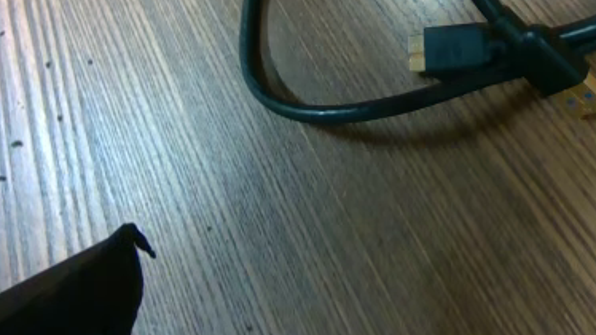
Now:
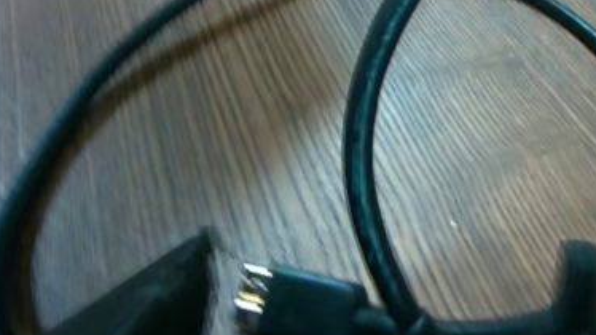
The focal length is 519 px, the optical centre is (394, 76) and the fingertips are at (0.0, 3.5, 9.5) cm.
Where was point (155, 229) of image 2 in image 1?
[331, 26]
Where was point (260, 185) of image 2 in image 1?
out of view
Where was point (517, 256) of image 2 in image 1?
out of view
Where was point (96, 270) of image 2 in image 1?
[306, 57]
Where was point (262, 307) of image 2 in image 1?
[423, 55]
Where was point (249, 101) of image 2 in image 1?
out of view
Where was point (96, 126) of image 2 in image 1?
out of view
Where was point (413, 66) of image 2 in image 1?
out of view
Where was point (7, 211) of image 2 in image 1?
[243, 39]
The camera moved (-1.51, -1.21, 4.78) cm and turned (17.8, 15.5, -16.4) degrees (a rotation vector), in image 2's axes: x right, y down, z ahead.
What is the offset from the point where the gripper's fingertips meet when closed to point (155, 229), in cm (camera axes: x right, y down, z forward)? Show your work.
In image 1: (331, 26)
Lens distortion: small
With the camera's turn undone = (331, 26) rotated by (-17.8, -15.5, 16.4) degrees = (173, 151)
Parallax in y = 151 − 229 = -78 px
Pixels from centre = 151 − 76 = 75 px
Depth = (focal length × move down − pixels from centre × move ahead) / parallax = (519 × (-1.21) − 75 × 4.78) / (-78) = (-627.99 − 358.5) / (-78) = -986.49 / (-78) = 12.6 cm
Right of the camera = (x − centre x) × depth / focal length = (155 − 394) × 12.6 / 519 = -5.8 cm
Down from the camera = (y − centre y) × depth / focal length = (229 − 76) × 12.6 / 519 = 3.7 cm
Offset = (right, down, depth) − fingertips = (-5.8, 3.7, 12.6) − (0.0, 3.5, 9.5) = (-5.8, 0.2, 3.1) cm
Between the fingers? no
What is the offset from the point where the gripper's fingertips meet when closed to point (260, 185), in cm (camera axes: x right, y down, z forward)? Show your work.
In image 1: out of view, so can't triangulate
Estimated depth ≈ 13.6 cm
Right of the camera = (x − centre x) × depth / focal length = (260 − 394) × 13.6 / 519 = -3.5 cm
Down from the camera = (y − centre y) × depth / focal length = (185 − 76) × 13.6 / 519 = 2.9 cm
Offset = (right, down, depth) − fingertips = (-3.5, 2.9, 13.6) − (0.0, 3.5, 9.5) = (-3.5, -0.6, 4.1) cm
Between the fingers? no
